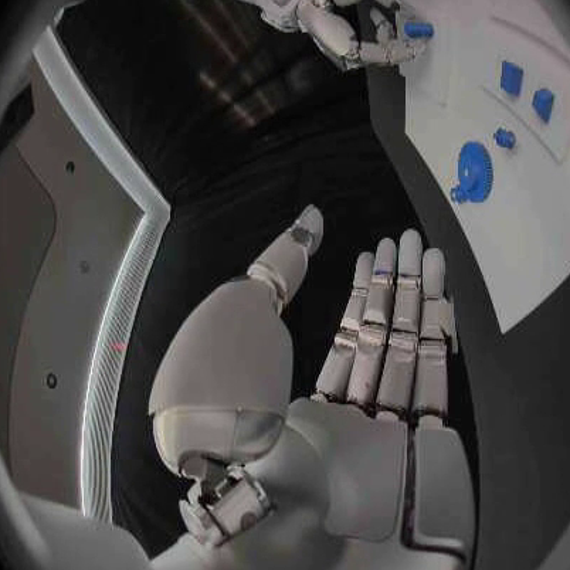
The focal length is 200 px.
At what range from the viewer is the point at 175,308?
3.702ft

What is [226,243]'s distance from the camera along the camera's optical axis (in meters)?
1.068

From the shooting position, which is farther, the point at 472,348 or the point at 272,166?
the point at 272,166

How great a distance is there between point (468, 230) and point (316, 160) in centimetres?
91.9

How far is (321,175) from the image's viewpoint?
89.3cm

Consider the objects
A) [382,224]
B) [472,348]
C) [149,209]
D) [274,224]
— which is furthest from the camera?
[149,209]

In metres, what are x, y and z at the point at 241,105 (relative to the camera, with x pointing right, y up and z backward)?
(-0.273, 0.842, -0.950)

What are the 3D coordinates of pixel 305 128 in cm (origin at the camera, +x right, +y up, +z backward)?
(10.7, 75.4, -101.5)

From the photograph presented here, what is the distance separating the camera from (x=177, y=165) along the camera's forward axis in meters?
1.372

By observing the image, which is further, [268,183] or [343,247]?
[268,183]

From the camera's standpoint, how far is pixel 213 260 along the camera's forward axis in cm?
107.5

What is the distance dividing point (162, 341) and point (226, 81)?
1.286 metres

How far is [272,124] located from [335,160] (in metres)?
0.461

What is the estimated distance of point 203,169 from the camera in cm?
139.0

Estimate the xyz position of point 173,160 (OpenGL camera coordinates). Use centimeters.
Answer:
(-92.7, 80.8, -133.8)

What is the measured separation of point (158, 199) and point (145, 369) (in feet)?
4.300

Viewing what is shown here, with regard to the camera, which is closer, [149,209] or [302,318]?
[302,318]

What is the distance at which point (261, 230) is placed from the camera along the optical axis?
955 millimetres

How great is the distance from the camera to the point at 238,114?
3.274 ft

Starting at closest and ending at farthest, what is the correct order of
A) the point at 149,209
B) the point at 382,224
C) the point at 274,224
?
1. the point at 382,224
2. the point at 274,224
3. the point at 149,209

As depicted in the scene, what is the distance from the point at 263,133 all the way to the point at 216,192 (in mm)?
495

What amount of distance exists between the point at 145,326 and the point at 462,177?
5.719 feet

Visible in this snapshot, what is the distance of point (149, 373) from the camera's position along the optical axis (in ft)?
3.530
